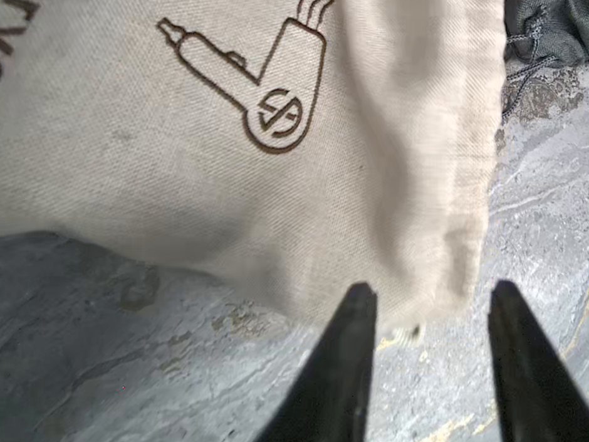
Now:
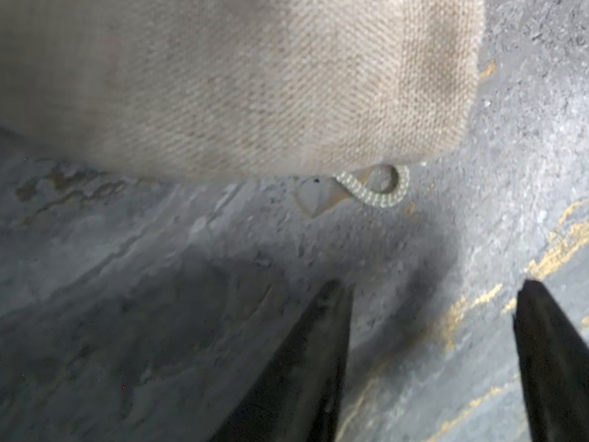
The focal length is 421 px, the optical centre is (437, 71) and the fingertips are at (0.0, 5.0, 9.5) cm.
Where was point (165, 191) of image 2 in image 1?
[290, 331]
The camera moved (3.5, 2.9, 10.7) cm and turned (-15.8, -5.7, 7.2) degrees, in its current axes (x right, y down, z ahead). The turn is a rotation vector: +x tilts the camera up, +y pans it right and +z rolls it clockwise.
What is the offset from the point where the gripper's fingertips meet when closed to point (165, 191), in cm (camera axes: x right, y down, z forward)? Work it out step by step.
In image 1: (290, 331)
Lens distortion: small
Without the rotation = (290, 331) rotated by (15.8, 5.7, -7.2) degrees = (372, 198)
Disparity in x = 372 - 165 = 207 px
Pixels from centre = 372 - 437 = -65 px
Depth = (focal length * move right - pixels from centre * move ahead) / disparity = (421 * 3.5 - (-65) * 10.7) / 207 = (1473.5 - (-695.5)) / 207 = 2169 / 207 = 10.5 cm
Right of the camera ≈ -6.8 cm
Down from the camera ≈ 2.8 cm
Offset = (right, down, depth) - fingertips = (-6.8, 2.8, 10.5) - (0.0, 5.0, 9.5) = (-6.8, -2.2, 1.0) cm
Is that point where the fingertips would close? no
